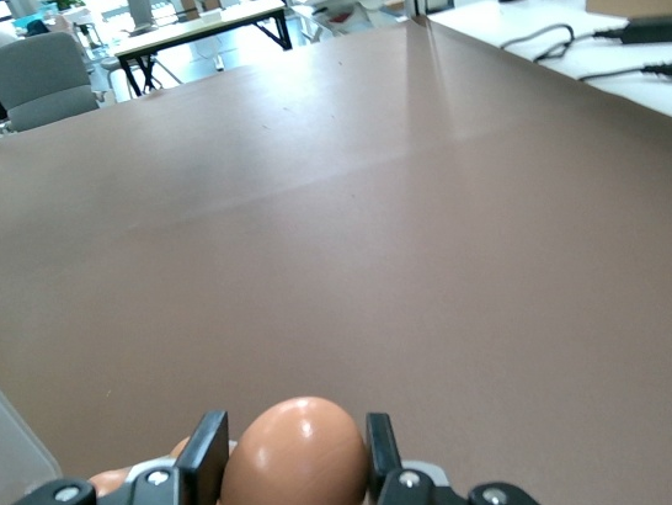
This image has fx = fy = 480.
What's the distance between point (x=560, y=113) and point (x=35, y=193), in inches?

31.4 in.

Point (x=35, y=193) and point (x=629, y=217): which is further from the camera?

Point (x=35, y=193).

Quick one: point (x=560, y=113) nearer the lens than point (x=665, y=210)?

No.

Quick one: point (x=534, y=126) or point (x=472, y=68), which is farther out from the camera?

Point (x=472, y=68).

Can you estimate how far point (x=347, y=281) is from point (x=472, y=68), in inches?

21.5 in.

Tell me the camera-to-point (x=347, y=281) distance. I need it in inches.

16.0 in.

